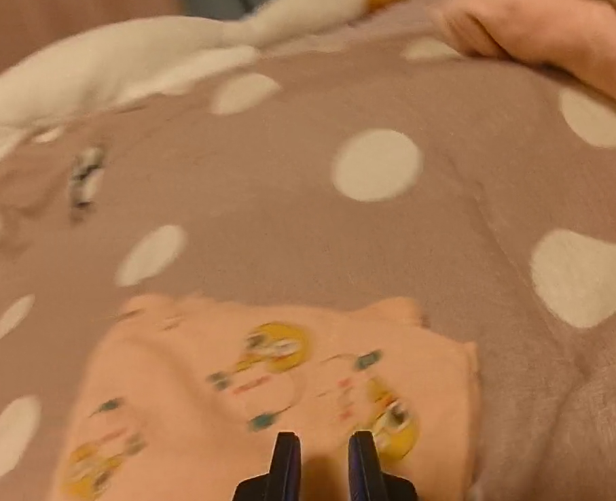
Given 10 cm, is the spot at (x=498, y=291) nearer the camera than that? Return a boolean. false
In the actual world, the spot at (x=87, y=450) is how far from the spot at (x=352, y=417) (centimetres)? around 12.1 cm
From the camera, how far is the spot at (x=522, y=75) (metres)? around 0.305 m
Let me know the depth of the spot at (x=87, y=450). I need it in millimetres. around 154 mm
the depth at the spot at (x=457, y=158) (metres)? around 0.293 m
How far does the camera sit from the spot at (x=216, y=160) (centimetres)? around 37.6 cm
